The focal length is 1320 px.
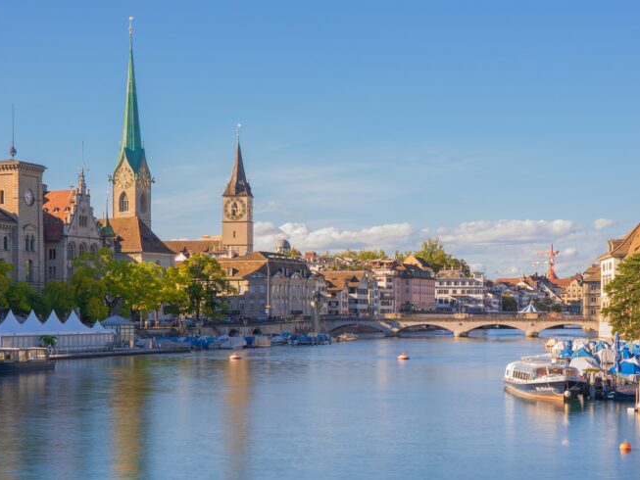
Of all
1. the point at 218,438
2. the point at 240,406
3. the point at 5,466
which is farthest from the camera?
the point at 240,406

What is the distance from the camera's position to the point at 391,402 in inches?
2894

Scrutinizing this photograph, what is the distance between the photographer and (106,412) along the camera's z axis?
65478 millimetres

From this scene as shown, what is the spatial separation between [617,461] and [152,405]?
93.7 ft

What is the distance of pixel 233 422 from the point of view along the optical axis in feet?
206

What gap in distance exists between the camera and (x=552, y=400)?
7194cm

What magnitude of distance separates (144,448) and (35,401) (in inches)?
761

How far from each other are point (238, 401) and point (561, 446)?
23598 mm

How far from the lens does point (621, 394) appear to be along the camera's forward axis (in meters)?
70.6

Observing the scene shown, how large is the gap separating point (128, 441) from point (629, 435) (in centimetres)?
2119

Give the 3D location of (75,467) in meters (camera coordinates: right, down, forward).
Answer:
(-8.90, 8.31, 48.10)

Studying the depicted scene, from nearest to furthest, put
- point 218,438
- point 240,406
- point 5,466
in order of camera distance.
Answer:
point 5,466
point 218,438
point 240,406

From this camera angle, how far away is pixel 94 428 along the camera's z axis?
5911 cm

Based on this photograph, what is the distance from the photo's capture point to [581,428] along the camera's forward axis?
59739mm

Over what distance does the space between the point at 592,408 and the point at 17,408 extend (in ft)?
96.5

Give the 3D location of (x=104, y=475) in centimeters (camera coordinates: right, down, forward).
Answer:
(-761, 832, 4658)

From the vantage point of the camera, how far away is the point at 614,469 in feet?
158

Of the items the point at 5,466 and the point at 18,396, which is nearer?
the point at 5,466

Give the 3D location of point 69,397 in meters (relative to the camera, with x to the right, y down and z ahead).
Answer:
(-13.95, 8.74, 73.31)

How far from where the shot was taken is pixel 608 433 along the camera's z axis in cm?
5756

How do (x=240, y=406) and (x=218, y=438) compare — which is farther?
(x=240, y=406)

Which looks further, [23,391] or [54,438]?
[23,391]

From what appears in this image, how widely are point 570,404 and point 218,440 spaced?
74.0 ft
